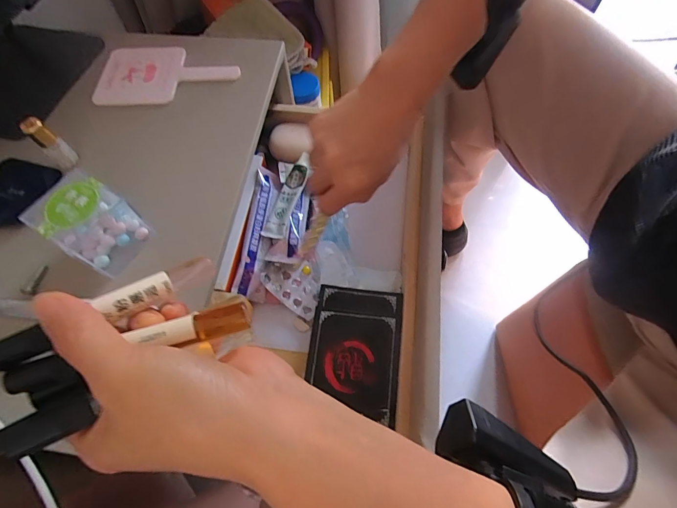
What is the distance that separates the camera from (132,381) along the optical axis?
0.132 m

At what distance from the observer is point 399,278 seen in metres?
0.403

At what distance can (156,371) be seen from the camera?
5.36 inches

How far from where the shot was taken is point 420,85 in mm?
277

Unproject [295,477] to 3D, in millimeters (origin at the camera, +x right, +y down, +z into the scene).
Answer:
(-16, 80, 129)

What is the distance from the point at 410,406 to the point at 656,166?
1.005 ft

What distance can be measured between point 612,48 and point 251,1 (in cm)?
51.9

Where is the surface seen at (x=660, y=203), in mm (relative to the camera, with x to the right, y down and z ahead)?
(254, -40, 283)

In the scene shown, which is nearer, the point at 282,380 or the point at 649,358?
the point at 282,380

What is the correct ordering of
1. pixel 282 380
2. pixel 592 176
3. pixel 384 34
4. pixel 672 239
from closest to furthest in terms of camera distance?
pixel 282 380 < pixel 672 239 < pixel 592 176 < pixel 384 34

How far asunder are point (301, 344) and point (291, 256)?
3.87 inches

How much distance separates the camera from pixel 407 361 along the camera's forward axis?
0.335 meters

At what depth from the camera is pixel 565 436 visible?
0.294m

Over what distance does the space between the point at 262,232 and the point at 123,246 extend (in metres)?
0.142

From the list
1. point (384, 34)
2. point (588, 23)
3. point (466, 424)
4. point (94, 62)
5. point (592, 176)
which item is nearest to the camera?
point (466, 424)

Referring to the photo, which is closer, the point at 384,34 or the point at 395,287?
the point at 395,287

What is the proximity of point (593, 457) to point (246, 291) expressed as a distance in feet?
1.086

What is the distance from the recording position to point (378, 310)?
372mm

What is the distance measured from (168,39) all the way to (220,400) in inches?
17.86

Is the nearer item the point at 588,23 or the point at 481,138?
the point at 588,23

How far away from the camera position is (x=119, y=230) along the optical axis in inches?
12.18

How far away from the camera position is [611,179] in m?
0.382

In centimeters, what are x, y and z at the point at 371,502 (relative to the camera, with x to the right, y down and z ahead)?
(1.2, 9.1, 13.1)
